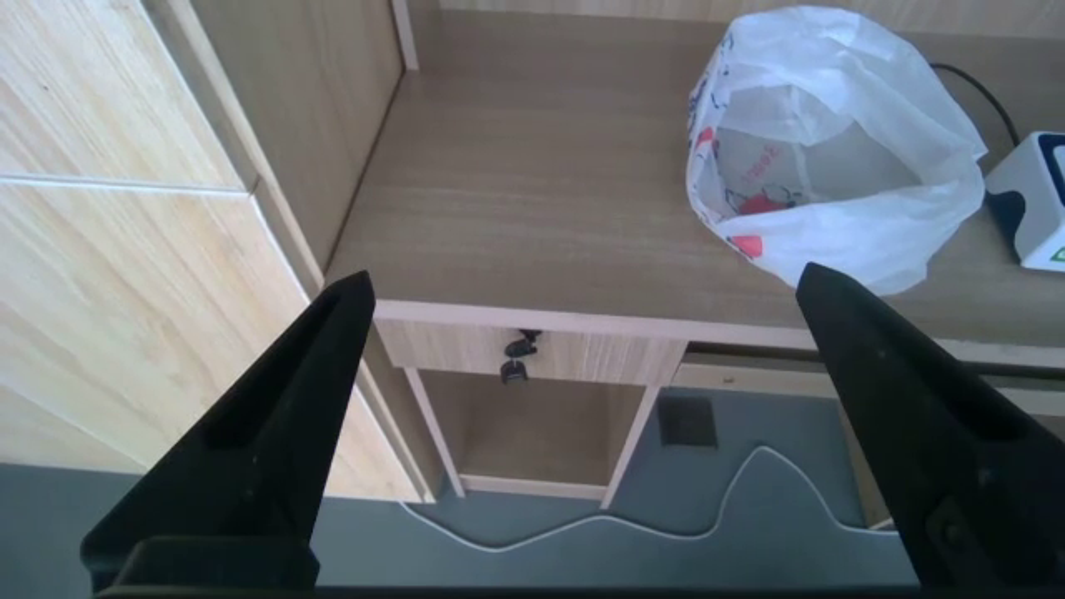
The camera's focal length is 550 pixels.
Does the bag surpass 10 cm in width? Yes.
